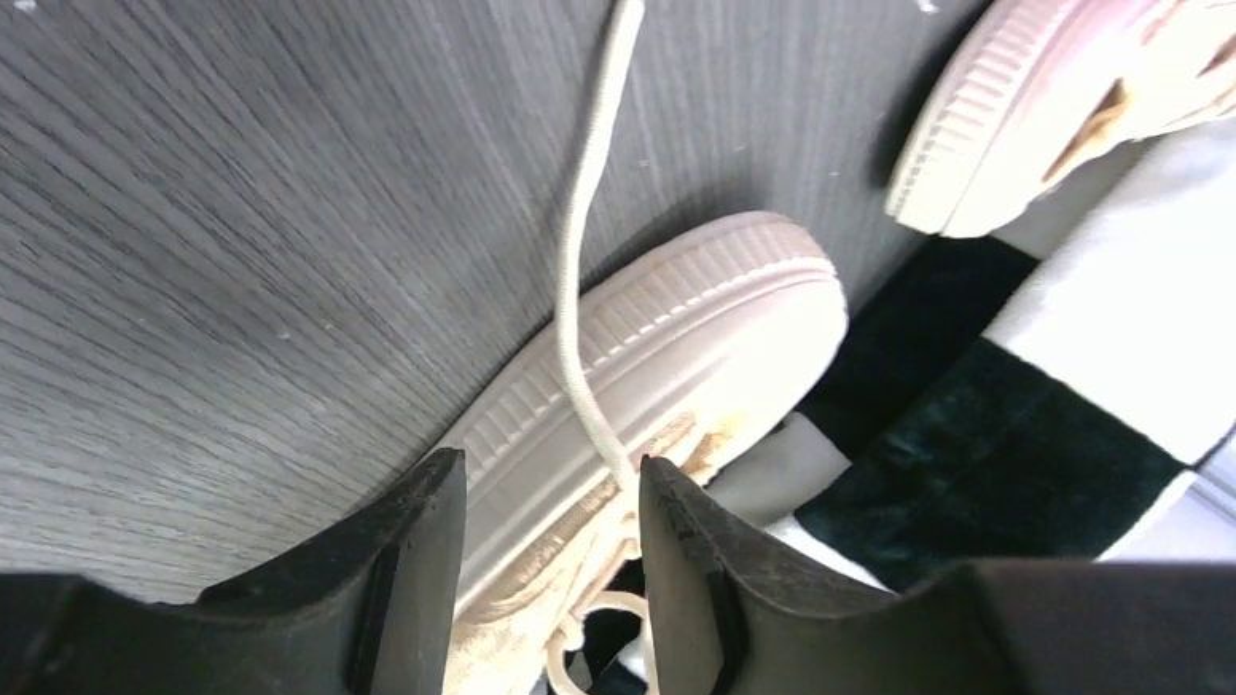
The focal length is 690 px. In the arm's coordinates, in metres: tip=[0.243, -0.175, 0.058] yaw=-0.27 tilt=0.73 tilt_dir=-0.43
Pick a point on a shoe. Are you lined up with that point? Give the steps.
Shoe: pixel (1079, 75)
Going straight down, the gripper lands at: (428, 346)
Error right in the picture ~ 0.225 m
Error up in the picture ~ 0.005 m
Picture right, in the arm's axes = (cos(yaw), sin(yaw)) = (cos(-0.27), sin(-0.27)) = (0.964, -0.267)
Picture up, in the arm's axes = (-sin(yaw), cos(yaw)) = (0.267, 0.964)
Move = error right * picture right + error up * picture up = 0.225 * (0.964, -0.267) + 0.005 * (0.267, 0.964) = (0.218, -0.055) m
New position = tip + move = (0.243, -0.175) + (0.218, -0.055) = (0.461, -0.230) m
Length of the move = sqrt(0.218**2 + (-0.055)**2) = 0.225 m
Lined up (within 0.02 m)? 0.225 >= 0.02, so no
